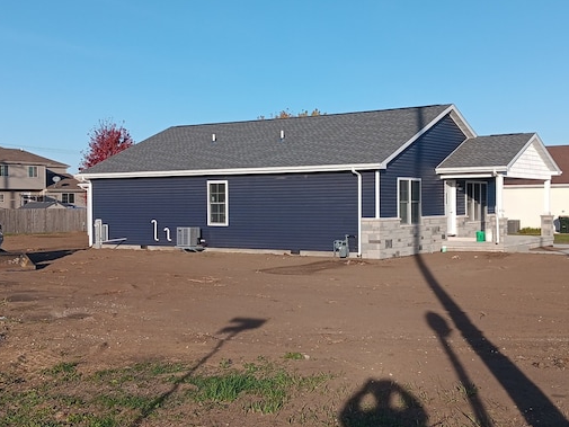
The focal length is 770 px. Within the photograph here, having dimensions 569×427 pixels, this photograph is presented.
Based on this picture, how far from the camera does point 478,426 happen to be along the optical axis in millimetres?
7311

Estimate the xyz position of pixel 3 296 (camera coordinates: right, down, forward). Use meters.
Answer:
(-6.24, 1.85, 17.05)

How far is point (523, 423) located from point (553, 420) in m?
0.32

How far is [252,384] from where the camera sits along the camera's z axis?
29.2ft

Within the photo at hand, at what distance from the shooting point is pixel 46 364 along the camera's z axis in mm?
10203

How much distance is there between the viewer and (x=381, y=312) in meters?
14.4

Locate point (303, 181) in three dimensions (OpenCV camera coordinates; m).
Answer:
(0.68, -1.12, 27.35)

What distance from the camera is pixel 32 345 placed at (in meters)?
11.4

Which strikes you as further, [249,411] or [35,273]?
[35,273]

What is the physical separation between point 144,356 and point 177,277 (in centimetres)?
1011

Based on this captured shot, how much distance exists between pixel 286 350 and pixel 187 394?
2696 millimetres

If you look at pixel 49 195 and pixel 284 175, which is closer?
pixel 284 175

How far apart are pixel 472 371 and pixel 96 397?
181 inches

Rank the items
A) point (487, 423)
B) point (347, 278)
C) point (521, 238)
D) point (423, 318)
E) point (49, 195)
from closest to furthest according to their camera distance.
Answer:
point (487, 423)
point (423, 318)
point (347, 278)
point (521, 238)
point (49, 195)

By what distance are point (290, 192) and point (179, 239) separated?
199 inches

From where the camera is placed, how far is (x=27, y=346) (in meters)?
11.3

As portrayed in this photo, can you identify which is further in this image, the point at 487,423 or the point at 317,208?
the point at 317,208

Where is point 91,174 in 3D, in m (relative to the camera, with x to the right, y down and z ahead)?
(-8.26, -1.69, 32.95)

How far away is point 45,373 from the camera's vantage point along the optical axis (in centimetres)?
968

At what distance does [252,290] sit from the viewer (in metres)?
17.9

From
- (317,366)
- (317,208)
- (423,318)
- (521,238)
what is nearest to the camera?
(317,366)

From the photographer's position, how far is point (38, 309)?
49.4ft

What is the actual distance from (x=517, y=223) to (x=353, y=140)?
62.8 ft
